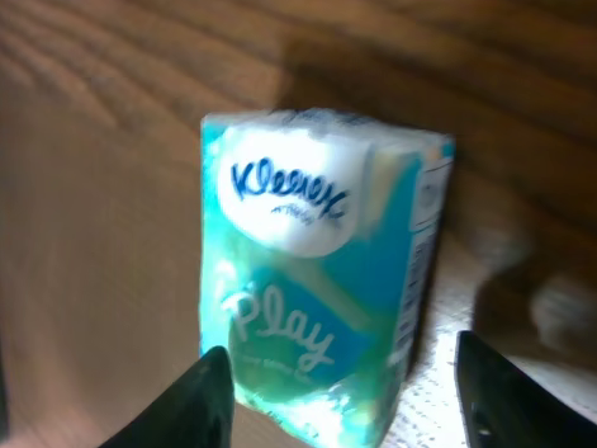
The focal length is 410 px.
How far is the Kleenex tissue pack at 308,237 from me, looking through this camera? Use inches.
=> 3.2 in.
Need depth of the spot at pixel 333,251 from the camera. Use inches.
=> 3.2 in.
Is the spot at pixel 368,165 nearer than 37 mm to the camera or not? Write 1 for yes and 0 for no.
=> 0
